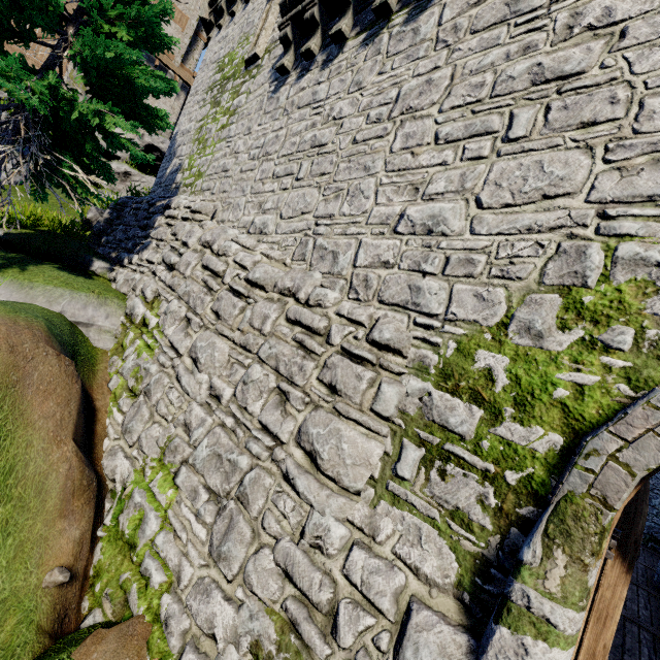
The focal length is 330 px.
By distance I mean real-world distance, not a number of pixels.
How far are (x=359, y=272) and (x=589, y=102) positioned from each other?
2654mm

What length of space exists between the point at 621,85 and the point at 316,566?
5000 millimetres

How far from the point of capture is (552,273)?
2.76 meters

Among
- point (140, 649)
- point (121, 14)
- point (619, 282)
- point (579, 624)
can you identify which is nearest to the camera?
point (579, 624)

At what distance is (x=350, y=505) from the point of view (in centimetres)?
323

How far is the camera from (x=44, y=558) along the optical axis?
388 centimetres

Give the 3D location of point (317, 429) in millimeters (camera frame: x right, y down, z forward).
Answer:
(-137, 1060, 3514)

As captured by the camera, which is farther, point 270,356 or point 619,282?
point 270,356

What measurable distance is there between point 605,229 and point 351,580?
140 inches

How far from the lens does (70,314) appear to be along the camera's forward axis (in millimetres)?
6559

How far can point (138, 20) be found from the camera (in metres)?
6.80

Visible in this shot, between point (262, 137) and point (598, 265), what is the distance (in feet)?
22.8

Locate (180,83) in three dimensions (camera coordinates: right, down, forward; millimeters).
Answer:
(-10710, -17752, 23719)

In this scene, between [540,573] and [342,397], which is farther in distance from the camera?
[342,397]

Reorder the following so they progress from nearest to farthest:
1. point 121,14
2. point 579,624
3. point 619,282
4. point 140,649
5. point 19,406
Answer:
point 579,624 → point 619,282 → point 140,649 → point 19,406 → point 121,14

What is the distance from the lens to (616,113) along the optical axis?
109 inches

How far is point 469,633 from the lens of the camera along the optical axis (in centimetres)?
239

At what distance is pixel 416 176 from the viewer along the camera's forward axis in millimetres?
4031

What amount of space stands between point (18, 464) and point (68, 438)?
523mm

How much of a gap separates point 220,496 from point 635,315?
4324 millimetres

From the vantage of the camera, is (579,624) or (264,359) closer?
(579,624)

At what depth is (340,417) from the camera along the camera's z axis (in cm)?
352

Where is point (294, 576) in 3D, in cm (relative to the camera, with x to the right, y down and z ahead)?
(-33, 228, 304)
